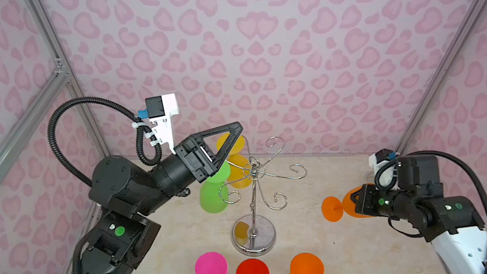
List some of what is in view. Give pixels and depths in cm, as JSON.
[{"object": "pink plastic wine glass", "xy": [211, 269], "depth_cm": 79.3}]
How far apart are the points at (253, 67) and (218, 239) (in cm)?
57.3
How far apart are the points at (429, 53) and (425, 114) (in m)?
0.22
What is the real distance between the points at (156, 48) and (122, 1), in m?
0.15
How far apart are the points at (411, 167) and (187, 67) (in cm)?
72.9
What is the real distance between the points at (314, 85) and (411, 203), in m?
0.63
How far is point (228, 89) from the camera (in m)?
1.04
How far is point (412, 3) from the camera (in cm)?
83.9
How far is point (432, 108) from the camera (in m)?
1.06
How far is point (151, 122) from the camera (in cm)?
46.0
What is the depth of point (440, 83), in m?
0.99
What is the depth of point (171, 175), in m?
0.46
